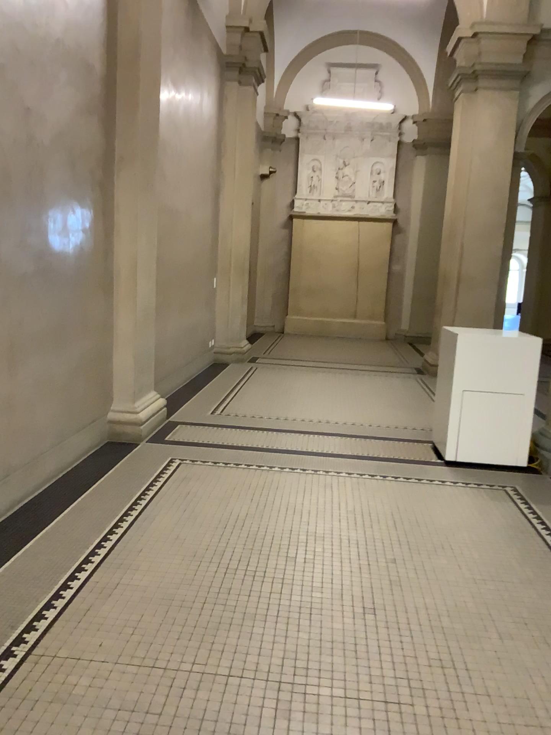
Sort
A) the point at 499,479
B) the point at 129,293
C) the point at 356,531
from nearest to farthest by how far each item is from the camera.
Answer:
the point at 356,531 < the point at 499,479 < the point at 129,293

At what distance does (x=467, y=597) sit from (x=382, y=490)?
1.32 meters

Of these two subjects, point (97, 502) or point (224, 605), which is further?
point (97, 502)

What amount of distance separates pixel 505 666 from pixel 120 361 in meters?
3.50

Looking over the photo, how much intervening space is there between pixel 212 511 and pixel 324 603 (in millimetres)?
1091

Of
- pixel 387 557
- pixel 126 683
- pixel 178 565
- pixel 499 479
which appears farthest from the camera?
pixel 499 479

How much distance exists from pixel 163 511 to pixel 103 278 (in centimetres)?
192

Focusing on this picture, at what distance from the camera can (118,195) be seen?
15.1 ft

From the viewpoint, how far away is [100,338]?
4.55 meters

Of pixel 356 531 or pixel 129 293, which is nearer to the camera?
pixel 356 531

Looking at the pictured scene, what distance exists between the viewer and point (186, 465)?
14.0 ft

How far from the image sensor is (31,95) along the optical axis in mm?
3234

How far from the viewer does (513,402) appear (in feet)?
15.0

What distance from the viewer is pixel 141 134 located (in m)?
4.71

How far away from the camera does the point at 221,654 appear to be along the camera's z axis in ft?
7.23

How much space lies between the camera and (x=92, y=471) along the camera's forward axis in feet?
13.4

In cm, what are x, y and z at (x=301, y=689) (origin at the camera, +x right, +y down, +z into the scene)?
(8, 108, 204)

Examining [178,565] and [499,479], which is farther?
[499,479]

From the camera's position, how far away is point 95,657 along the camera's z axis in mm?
2160

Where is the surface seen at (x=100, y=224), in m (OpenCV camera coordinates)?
(-1.26, -1.01, 4.38)

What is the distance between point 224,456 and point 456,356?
1881mm

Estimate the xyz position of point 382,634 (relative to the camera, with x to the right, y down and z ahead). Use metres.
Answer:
(0.41, 1.05, 2.38)

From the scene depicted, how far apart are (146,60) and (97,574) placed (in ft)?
12.3
